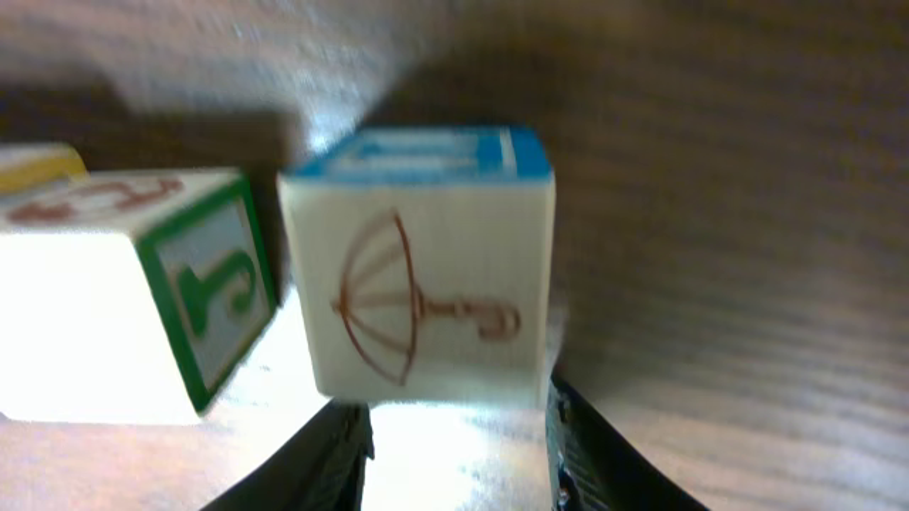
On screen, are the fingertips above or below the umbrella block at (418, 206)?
below

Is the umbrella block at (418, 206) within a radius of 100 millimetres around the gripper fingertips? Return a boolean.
true

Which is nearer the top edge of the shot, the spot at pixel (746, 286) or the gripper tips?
the spot at pixel (746, 286)

